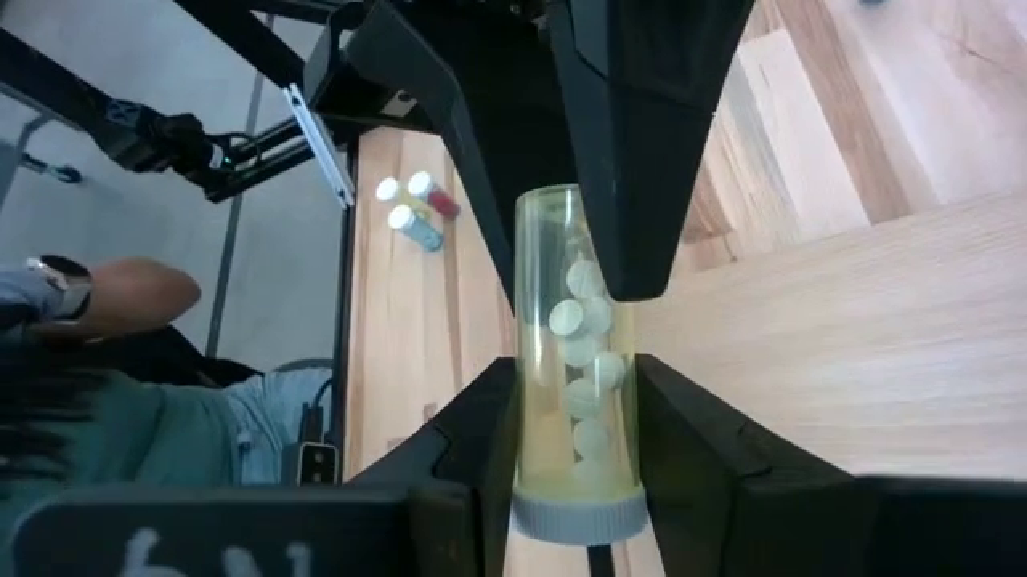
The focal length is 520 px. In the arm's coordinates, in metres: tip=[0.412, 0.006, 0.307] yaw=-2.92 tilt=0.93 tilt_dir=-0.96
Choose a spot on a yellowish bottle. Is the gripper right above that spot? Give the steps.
Yellowish bottle: pixel (580, 494)
Going straight down, the gripper lands at: (574, 378)
Error right in the image ≈ 0.004 m
Error up in the image ≈ -0.024 m
Image right, in the arm's axes = (cos(yaw), sin(yaw)) = (cos(-2.92), sin(-2.92)) = (-0.976, -0.220)
Image up, in the arm's axes = (-sin(yaw), cos(yaw)) = (0.220, -0.976)
Move = error right · image right + error up · image up = 0.004 · (-0.976, -0.220) + (-0.024) · (0.220, -0.976) = (-0.009, 0.023) m
Target = tip + move = (0.412, 0.006) + (-0.009, 0.023) = (0.403, 0.029) m
Distance to move = √((-0.009)² + 0.023²) = 0.025 m
Lined up (within 0.02 m)? 0.025 ≥ 0.02, so no
